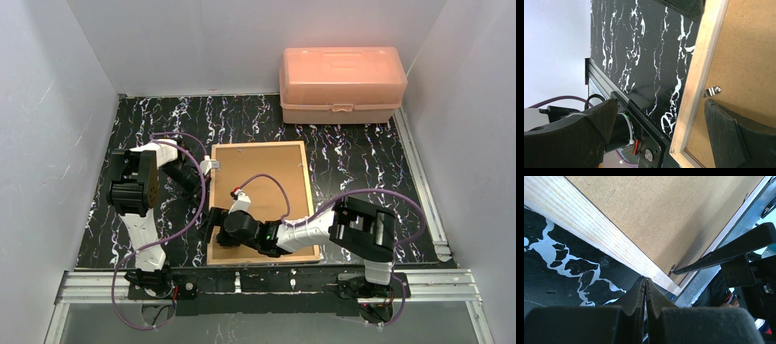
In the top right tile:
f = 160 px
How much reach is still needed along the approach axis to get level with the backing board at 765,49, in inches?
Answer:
0.3 inches in the pointing direction.
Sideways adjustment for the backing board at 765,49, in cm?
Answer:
Estimate: 8.0 centimetres right.
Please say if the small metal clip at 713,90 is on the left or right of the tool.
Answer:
It's right for the small metal clip at 713,90.
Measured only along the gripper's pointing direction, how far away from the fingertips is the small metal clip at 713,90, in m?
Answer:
The small metal clip at 713,90 is 0.007 metres ahead.
